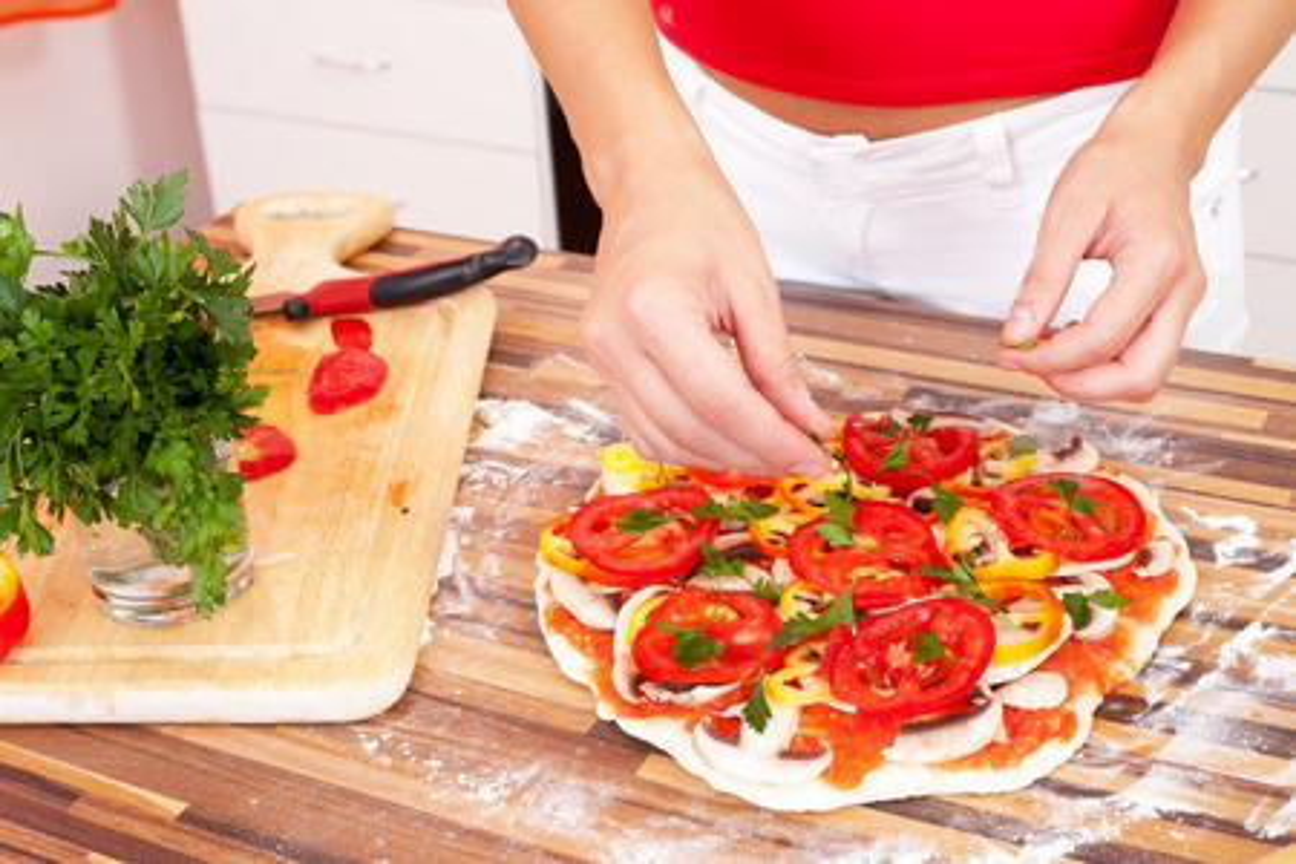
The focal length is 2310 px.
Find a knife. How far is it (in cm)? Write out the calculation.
Pixel: (398, 283)
Edge pixels: (257, 312), (537, 252)
Size in the image = sqrt((537 - 257)^2 + (312 - 252)^2) = 286 px
Physical size: about 15.1 cm
Distance = focal length * physical size / size in the image = 2310 * 15.1 / 286 = 122.0 cm
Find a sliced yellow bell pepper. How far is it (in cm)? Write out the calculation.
Pixel: (1006, 560)
Edge pixels: (948, 525), (1046, 577)
Size in the image = sqrt((1046 - 948)^2 + (577 - 525)^2) = 111 px
Physical size: about 4.9 cm
Distance = focal length * physical size / size in the image = 2310 * 4.9 / 111 = 102.0 cm
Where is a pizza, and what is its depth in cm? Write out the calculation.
Pixel: (865, 612)
Edge pixels: (542, 629), (1193, 583)
Size in the image = sqrt((1193 - 542)^2 + (629 - 583)^2) = 653 px
Physical size: about 27.8 cm
Distance = focal length * physical size / size in the image = 2310 * 27.8 / 653 = 98.3 cm
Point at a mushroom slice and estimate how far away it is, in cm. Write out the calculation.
Pixel: (761, 750)
Edge pixels: (695, 741), (830, 758)
Size in the image = sqrt((830 - 695)^2 + (758 - 741)^2) = 136 px
Physical size: about 5.5 cm
Distance = focal length * physical size / size in the image = 2310 * 5.5 / 136 = 93.4 cm
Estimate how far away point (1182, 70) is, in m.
1.036
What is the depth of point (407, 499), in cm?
109.5
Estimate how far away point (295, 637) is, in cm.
100.8
